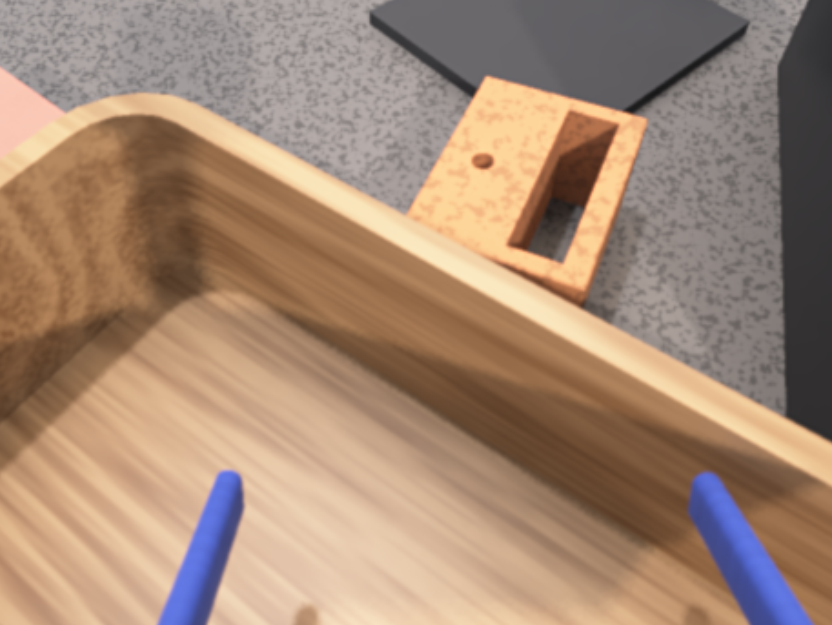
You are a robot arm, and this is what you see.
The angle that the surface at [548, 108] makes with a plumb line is 90 degrees.
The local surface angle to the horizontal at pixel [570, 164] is 90 degrees.
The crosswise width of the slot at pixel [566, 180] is 15 millimetres.
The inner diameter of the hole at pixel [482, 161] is 6 millimetres.
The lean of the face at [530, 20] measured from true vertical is 90 degrees.
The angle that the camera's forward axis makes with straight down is 33 degrees.
